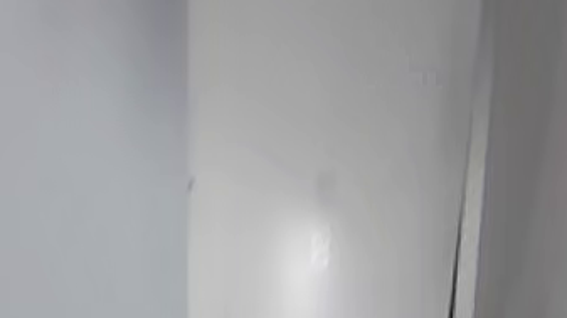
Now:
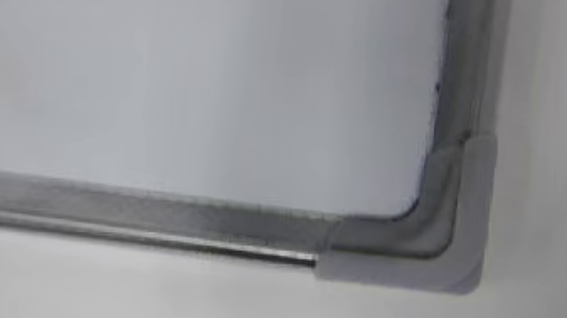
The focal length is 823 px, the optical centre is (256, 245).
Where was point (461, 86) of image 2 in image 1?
out of view
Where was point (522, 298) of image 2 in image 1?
out of view
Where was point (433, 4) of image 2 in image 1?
out of view
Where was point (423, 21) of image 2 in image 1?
out of view
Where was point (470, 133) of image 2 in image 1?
out of view
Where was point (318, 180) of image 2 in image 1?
out of view
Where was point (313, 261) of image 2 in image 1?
out of view
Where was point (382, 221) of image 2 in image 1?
out of view
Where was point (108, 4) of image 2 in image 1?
out of view
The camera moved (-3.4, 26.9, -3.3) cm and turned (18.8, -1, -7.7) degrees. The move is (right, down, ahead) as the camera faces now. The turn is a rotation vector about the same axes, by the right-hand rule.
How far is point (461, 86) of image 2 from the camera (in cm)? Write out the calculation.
Same point in image 1: out of view, so can't triangulate
Estimated depth: about 23.6 cm
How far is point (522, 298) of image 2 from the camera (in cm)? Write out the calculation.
Same point in image 1: out of view, so can't triangulate
Estimated depth: about 24.1 cm
